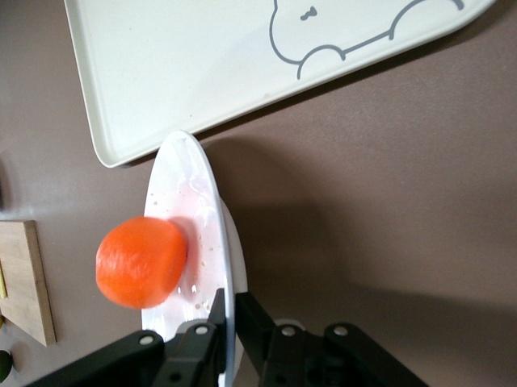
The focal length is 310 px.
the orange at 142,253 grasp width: 56mm
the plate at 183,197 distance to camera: 206mm
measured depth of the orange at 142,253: 195mm
